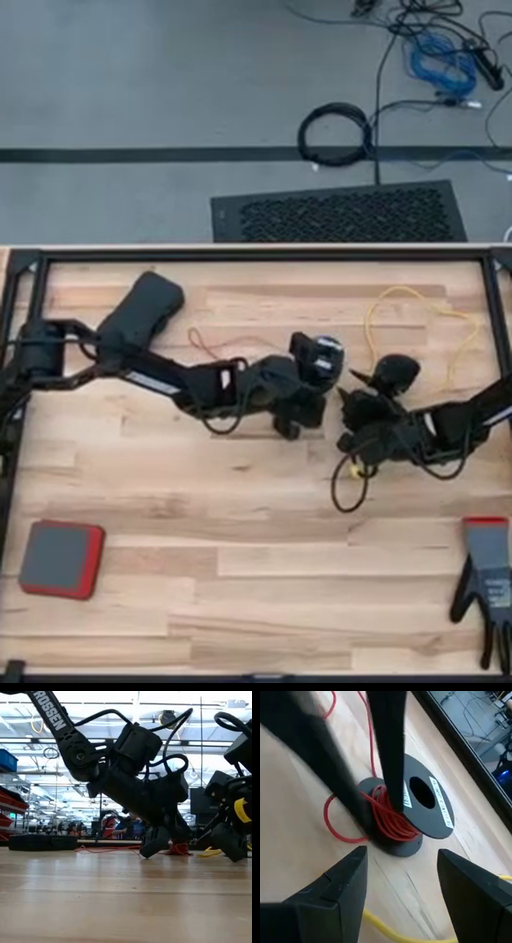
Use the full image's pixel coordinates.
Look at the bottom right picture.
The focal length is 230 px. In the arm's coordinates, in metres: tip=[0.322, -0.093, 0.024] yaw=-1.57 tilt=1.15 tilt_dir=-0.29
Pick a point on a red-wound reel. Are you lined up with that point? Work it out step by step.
Red-wound reel: at (391, 824)
Going straight down, the gripper lands at: (367, 883)
Gap right in the picture ≈ 0.007 m
Gap up in the picture ≈ 0.037 m
Picture right, in the arm's axes = (cos(yaw), sin(yaw)) = (cos(-1.57), sin(-1.57)) = (0.001, -1.000)
Picture up, in the arm's axes = (-sin(yaw), cos(yaw)) = (1.000, 0.001)
Move = gap right × picture right + gap up × picture up = 0.007 × (0.001, -1.000) + 0.037 × (1.000, 0.001) = (0.037, -0.007) m
New position = tip + move = (0.322, -0.093) + (0.037, -0.007) = (0.359, -0.100) m
Distance to move = √(0.037² + (-0.007)²) = 0.038 m
Lined up (within 0.02 m)? 0.038 ≥ 0.02, so no
